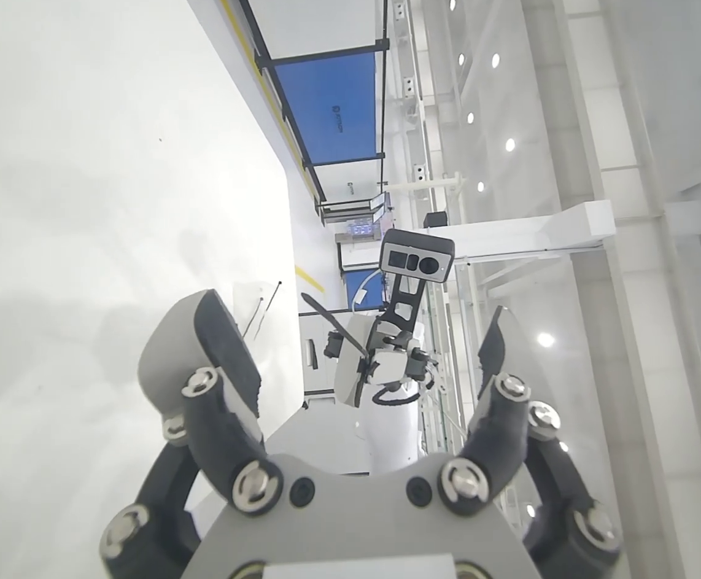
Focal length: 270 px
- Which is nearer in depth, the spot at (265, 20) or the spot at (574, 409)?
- The spot at (265, 20).
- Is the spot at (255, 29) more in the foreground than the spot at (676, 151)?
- Yes.
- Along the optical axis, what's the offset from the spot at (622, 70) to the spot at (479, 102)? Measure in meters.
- Around 1.36 m.
